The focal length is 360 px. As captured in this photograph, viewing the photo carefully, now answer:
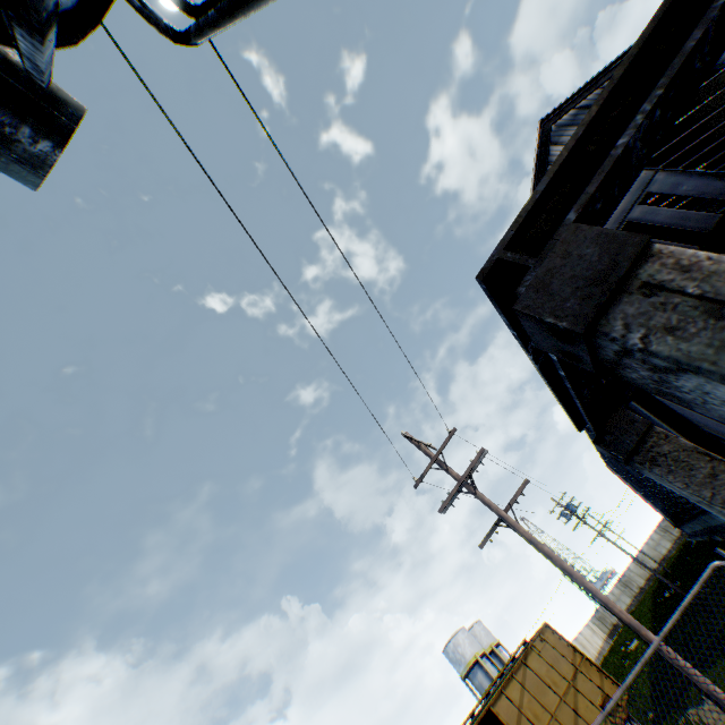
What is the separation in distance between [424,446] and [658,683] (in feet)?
51.6

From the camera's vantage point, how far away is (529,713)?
12.5 meters

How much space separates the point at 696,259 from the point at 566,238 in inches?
12.9

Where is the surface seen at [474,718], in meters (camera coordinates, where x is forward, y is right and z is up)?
(12.14, 3.74, -11.93)

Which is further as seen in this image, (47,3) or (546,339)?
(546,339)

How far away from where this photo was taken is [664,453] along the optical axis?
8.13 feet

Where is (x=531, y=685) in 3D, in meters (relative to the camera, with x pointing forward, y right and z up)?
(13.37, 6.24, -11.93)

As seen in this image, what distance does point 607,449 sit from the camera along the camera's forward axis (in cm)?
266

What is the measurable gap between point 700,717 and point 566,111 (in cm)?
2694

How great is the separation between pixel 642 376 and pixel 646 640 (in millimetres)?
10018

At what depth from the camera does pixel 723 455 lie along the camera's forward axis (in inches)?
477

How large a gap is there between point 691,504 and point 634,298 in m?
30.1

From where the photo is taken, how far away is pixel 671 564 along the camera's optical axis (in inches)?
1794

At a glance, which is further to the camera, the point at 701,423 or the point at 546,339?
the point at 701,423

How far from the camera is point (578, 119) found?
20.3 m

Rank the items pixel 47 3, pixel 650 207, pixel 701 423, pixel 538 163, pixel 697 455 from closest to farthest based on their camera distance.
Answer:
pixel 47 3
pixel 697 455
pixel 701 423
pixel 650 207
pixel 538 163

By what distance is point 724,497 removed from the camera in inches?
88.0

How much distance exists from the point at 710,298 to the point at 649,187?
21.4 metres

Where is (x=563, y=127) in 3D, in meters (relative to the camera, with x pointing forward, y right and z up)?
(20.73, 11.50, 13.44)

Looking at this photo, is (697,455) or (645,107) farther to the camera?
(697,455)

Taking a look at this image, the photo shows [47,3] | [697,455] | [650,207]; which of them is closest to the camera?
[47,3]

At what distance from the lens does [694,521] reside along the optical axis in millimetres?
28141

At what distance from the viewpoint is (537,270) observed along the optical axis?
1177 mm
